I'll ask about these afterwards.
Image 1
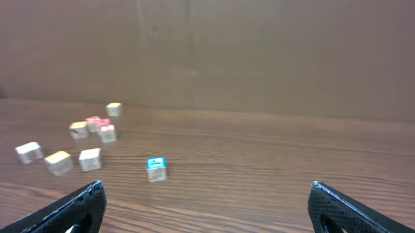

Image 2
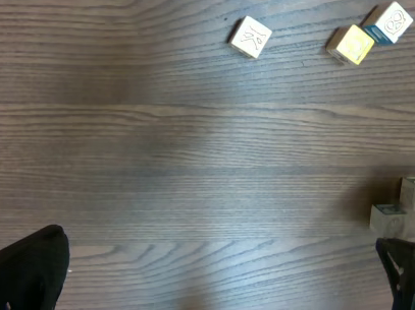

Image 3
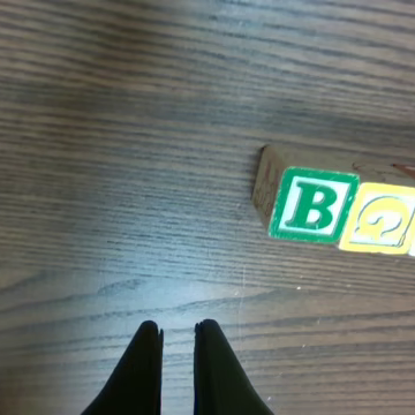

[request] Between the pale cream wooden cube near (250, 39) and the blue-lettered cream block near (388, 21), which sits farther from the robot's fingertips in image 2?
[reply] blue-lettered cream block
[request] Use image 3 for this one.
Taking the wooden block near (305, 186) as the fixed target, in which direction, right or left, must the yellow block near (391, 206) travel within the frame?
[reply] left
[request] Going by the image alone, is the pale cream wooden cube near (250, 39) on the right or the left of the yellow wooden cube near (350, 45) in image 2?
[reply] left
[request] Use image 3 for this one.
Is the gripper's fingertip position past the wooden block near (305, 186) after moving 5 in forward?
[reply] yep
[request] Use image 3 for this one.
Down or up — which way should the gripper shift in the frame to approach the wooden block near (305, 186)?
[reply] up
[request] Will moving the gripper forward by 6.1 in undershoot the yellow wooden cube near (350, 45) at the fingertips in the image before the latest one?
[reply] yep
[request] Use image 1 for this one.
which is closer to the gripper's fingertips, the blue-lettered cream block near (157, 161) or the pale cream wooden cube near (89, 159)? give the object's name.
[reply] blue-lettered cream block
